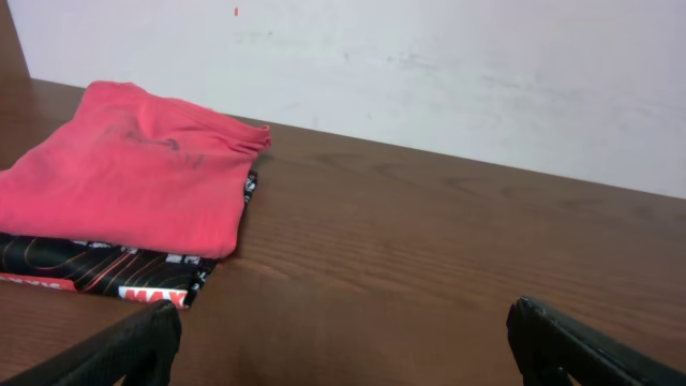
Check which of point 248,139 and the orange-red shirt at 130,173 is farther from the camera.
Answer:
I'd go with point 248,139.
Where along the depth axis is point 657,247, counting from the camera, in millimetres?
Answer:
The depth is 483 millimetres.
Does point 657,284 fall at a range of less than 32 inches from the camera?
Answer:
yes
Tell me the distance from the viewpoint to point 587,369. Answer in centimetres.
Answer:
I'd estimate 6.7 centimetres.
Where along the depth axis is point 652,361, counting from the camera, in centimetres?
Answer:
6.1 centimetres, roughly.
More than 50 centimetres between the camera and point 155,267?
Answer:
no
